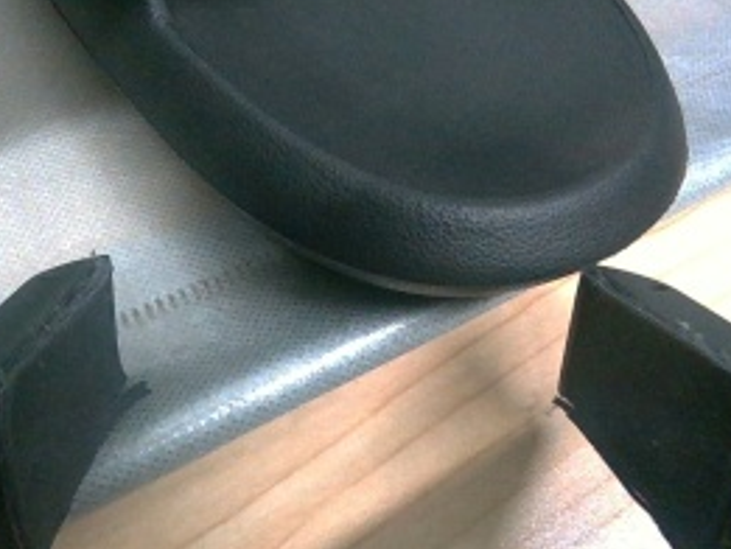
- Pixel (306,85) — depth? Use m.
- around 0.099 metres
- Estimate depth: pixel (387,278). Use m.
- around 0.094 metres
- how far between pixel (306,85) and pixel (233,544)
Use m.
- around 0.075 metres
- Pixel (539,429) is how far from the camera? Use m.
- around 0.112 metres
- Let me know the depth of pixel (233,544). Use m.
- around 0.093 metres
